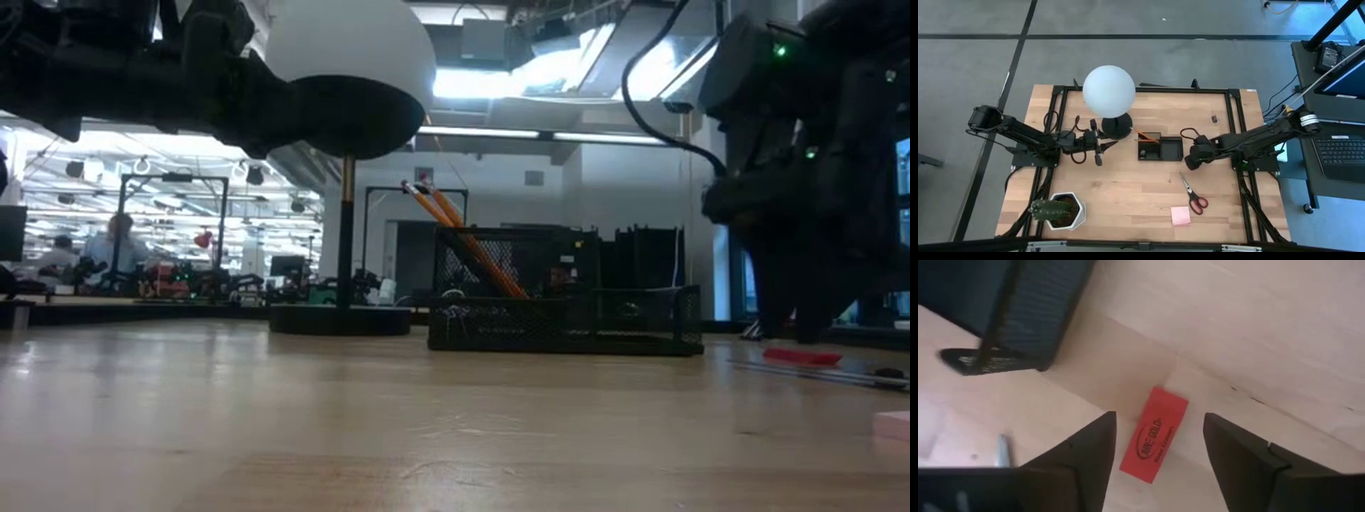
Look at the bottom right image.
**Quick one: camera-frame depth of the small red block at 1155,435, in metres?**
0.118 m.

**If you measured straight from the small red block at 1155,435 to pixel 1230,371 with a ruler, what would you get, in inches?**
1.9 in.

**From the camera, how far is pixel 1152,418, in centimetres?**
11.6 cm.

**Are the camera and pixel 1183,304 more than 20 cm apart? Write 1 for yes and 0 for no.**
0

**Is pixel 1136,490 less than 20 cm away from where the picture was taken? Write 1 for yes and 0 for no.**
1

